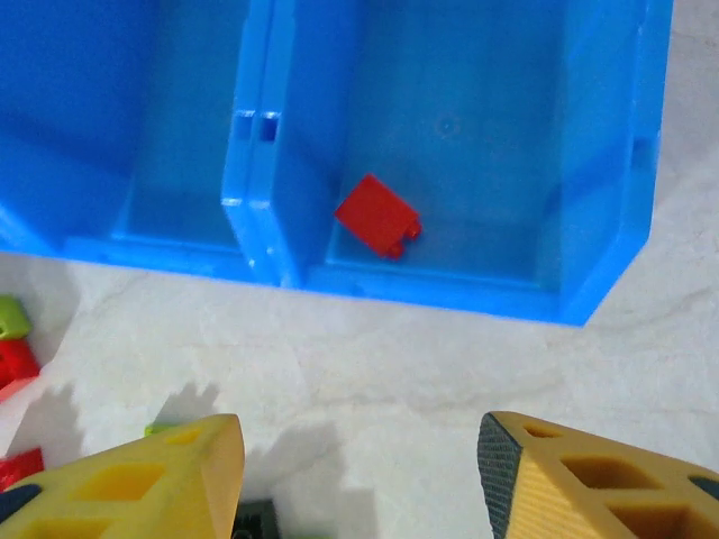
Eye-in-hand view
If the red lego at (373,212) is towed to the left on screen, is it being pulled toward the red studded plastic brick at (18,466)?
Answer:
Yes.
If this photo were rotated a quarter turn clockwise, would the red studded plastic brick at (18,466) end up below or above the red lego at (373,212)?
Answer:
Above.
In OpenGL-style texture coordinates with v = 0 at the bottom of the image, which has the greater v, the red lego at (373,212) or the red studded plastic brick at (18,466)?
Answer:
The red lego.
